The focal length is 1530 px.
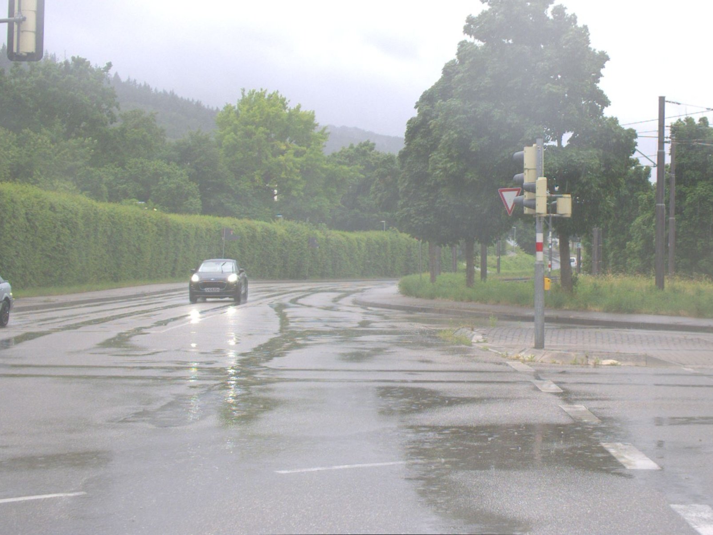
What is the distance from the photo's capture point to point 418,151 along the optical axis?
181 feet

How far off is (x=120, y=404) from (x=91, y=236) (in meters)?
51.4

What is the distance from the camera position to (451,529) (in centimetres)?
853

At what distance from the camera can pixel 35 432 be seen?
13.0 meters

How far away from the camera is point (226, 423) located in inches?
549

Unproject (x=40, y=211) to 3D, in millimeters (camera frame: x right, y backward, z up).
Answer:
(-12020, -58306, 2132)

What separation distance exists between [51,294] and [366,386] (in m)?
38.3

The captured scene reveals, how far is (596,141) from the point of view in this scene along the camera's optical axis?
45.2m

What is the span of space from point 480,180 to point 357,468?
1267 inches

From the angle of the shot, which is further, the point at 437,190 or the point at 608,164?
the point at 437,190

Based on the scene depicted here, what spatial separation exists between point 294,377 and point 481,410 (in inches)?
177

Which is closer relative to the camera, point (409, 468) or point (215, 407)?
point (409, 468)

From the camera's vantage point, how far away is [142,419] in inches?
546

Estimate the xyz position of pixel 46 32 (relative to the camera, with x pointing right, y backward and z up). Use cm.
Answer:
(-542, -2680, 408)

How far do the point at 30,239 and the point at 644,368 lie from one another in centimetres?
3883

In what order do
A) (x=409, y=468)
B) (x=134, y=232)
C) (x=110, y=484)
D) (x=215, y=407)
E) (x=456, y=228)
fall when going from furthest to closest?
(x=134, y=232), (x=456, y=228), (x=215, y=407), (x=409, y=468), (x=110, y=484)

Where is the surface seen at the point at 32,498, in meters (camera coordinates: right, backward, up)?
(-2.01, -9.52, -1.42)

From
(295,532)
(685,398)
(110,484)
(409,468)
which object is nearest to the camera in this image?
(295,532)

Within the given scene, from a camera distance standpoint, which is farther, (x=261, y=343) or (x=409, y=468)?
(x=261, y=343)

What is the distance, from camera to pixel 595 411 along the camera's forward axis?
1476 cm

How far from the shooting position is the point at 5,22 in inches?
1051

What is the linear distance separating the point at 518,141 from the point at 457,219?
8201 millimetres

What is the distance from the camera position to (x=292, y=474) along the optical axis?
34.6 feet
